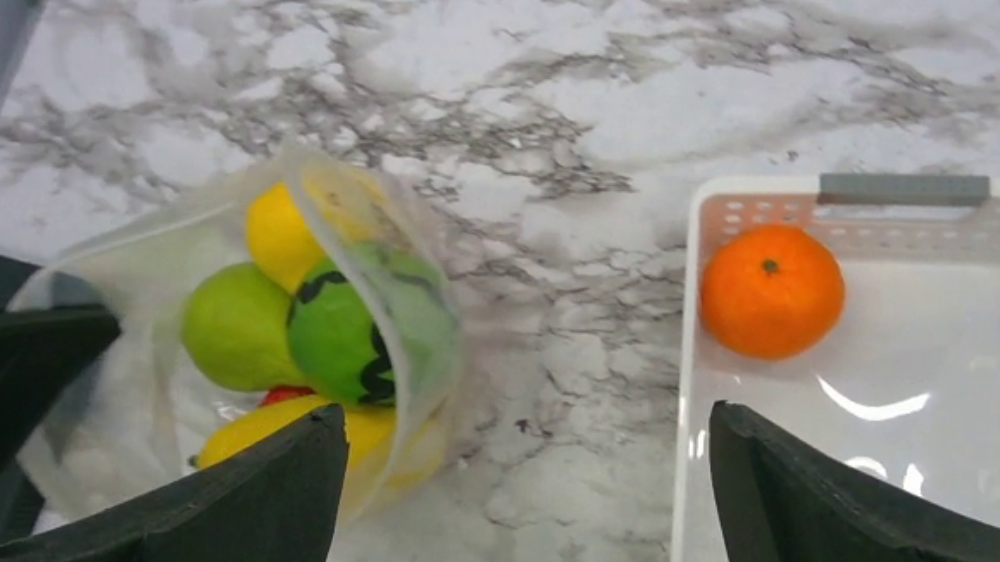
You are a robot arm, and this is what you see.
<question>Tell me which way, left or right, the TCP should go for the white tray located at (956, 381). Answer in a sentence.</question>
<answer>It's right for the white tray located at (956, 381).</answer>
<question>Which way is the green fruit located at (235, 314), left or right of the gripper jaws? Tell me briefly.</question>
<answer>Looks like left.</answer>
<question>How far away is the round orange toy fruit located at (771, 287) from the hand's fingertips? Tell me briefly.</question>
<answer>Close to 23.0 cm.</answer>
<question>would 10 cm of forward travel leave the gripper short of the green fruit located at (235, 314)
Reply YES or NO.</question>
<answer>YES.</answer>
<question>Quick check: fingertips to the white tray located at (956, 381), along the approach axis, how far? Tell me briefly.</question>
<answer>14.5 cm from the fingertips.</answer>
